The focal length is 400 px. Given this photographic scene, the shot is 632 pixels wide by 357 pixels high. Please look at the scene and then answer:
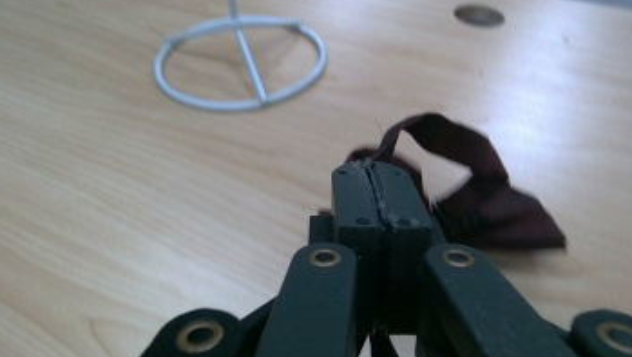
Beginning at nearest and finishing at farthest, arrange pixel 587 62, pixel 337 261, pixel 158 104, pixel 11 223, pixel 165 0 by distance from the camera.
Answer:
pixel 337 261 < pixel 11 223 < pixel 158 104 < pixel 587 62 < pixel 165 0

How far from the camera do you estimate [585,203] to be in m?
0.22

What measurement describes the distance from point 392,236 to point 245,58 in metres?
0.25

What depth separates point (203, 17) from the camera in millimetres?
378

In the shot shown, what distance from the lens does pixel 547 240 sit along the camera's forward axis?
18.9 cm

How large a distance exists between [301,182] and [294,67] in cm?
12.0

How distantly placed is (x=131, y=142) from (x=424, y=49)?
0.24 metres

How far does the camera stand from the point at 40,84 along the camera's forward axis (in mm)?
307

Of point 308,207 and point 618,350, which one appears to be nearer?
point 618,350

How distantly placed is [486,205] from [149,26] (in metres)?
0.33

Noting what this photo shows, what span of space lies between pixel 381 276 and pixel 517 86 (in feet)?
0.89

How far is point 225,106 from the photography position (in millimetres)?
278

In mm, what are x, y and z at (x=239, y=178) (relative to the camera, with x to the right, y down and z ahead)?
(-45, 0, 237)

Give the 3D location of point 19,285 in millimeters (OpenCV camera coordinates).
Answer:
(-141, 51, 194)

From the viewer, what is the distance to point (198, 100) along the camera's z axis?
0.928 feet

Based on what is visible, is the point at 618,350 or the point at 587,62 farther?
the point at 587,62

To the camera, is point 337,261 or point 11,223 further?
point 11,223

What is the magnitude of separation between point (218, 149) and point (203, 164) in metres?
0.01

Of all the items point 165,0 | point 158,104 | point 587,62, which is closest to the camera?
point 158,104

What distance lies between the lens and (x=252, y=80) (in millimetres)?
303

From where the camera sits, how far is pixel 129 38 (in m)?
0.35

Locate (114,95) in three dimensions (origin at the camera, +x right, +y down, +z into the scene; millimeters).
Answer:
(-147, -61, 296)

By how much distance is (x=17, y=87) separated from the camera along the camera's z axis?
11.98 inches
